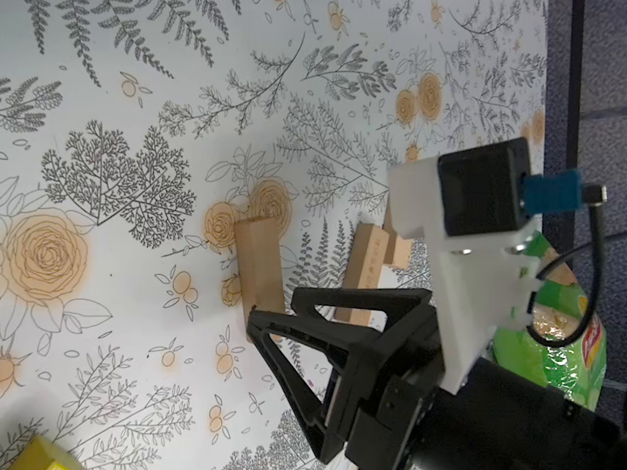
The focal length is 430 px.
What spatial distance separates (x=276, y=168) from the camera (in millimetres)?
292

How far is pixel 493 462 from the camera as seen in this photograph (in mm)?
196

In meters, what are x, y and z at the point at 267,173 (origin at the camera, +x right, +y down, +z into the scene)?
(-0.032, -0.037, 0.287)

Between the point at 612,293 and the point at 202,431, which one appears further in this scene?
the point at 612,293

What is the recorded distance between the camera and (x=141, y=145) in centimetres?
21.6

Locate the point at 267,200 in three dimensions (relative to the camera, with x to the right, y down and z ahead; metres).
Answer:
(-0.032, -0.021, 0.287)

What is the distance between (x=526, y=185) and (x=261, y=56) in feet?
0.555

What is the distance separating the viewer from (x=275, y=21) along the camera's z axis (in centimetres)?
28.6

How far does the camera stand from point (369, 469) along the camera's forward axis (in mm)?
201

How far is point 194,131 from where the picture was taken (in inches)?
9.49

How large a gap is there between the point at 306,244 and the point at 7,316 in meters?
0.201

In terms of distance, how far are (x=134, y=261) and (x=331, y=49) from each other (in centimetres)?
20.5

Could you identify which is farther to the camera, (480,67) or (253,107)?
(480,67)

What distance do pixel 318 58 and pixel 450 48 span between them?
187 millimetres

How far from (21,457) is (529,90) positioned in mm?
626

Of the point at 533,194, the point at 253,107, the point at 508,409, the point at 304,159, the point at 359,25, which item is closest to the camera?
the point at 533,194

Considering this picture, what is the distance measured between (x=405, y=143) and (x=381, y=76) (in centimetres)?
5.9

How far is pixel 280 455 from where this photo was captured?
307 mm

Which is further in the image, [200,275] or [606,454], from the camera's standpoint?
[200,275]

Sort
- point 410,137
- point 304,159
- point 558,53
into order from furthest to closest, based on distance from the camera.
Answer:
point 558,53
point 410,137
point 304,159

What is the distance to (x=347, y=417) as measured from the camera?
0.694ft

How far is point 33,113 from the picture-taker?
17.4cm

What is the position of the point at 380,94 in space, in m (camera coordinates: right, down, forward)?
(0.048, -0.103, 0.375)
